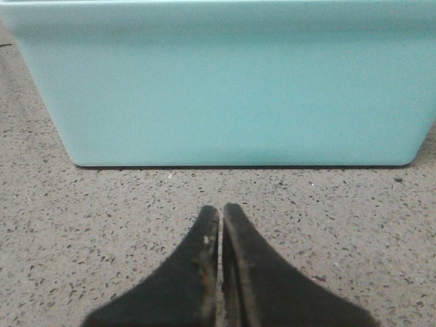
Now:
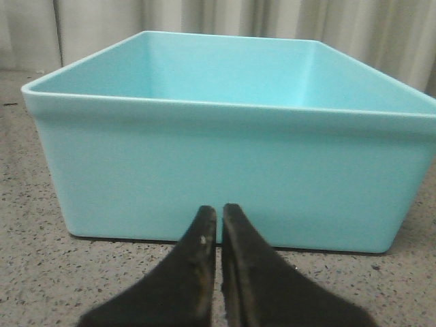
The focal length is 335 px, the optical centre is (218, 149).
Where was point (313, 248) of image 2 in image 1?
[330, 164]
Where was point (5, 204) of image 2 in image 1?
[6, 140]
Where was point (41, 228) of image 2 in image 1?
[45, 161]
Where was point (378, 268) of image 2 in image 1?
[401, 180]
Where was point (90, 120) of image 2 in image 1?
[74, 31]
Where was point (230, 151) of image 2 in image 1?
[235, 59]
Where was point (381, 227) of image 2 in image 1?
[405, 136]
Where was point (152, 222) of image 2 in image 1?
[158, 147]
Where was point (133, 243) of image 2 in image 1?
[140, 170]
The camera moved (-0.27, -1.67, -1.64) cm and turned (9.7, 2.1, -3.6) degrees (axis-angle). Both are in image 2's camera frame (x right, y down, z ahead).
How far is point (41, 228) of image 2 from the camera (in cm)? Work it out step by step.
Match in image 1: (45, 161)
Lens distortion: small
With the camera's turn undone = (45, 161) rotated by (-9.7, -2.1, 3.6) degrees = (24, 208)
Parallax in y = 208 - 228 = -20 px
Pixels from centre = 208 - 149 = 59 px
Depth = (focal length * move down - pixels from centre * move ahead) / parallax = (335 * (-1.67) - 59 * (-1.64)) / (-20) = (-559.45 - (-96.76)) / (-20) = -462.69 / (-20) = 23.1 cm
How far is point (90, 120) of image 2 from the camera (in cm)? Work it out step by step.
Match in image 1: (74, 31)
Lens distortion: small
With the camera's turn undone = (74, 31) rotated by (-9.7, -2.1, 3.6) degrees = (72, 82)
Parallax in y = 82 - 120 = -38 px
Pixels from centre = 82 - 149 = -67 px
Depth = (focal length * move down - pixels from centre * move ahead) / parallax = (335 * (-1.67) - (-67) * (-1.64)) / (-38) = (-559.45 - 109.88) / (-38) = -669.33 / (-38) = 17.6 cm
